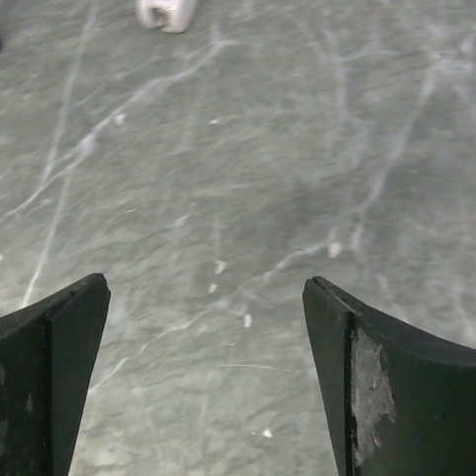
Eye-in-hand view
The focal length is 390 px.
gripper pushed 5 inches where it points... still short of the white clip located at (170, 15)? yep
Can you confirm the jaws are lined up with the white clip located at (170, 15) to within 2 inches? yep
